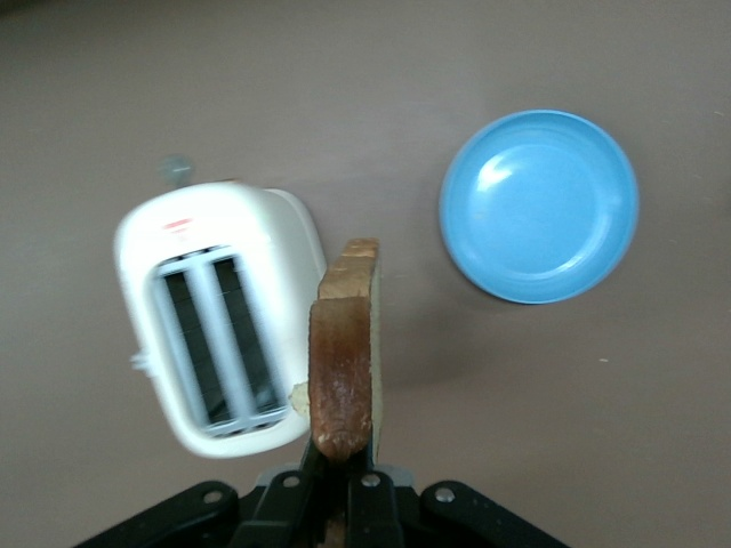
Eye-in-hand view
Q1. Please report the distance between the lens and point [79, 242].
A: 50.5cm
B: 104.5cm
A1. A

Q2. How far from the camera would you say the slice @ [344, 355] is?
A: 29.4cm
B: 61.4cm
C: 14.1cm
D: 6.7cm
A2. C

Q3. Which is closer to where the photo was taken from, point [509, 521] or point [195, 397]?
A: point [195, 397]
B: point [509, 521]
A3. B

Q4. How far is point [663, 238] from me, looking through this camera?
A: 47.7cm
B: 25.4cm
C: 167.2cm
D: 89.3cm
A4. A

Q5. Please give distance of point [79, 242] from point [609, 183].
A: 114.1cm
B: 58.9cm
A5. B

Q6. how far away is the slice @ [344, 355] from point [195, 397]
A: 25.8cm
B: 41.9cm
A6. A

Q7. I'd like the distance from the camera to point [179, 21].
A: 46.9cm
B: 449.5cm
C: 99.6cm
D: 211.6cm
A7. A

